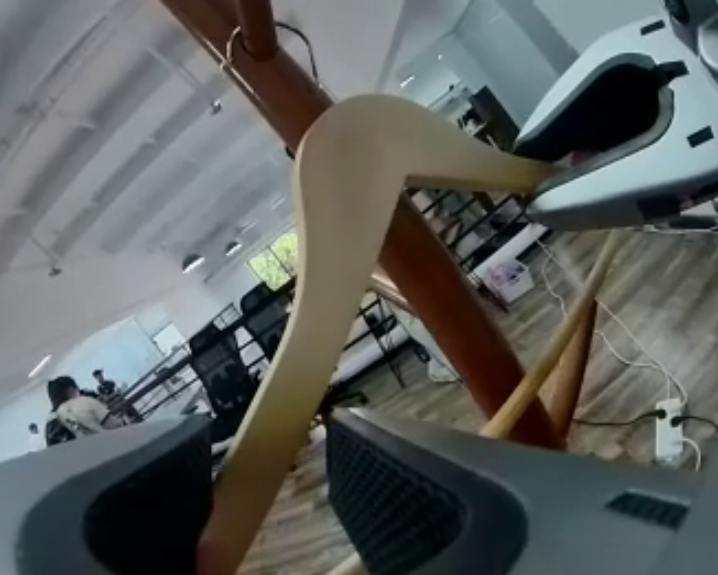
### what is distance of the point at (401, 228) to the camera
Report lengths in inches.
7.1 in

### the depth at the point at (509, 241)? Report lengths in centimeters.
292.4 cm

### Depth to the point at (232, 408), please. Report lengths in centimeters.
259.5 cm

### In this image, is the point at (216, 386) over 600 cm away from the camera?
no

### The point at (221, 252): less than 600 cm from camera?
yes

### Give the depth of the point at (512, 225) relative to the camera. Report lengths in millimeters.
3054 mm

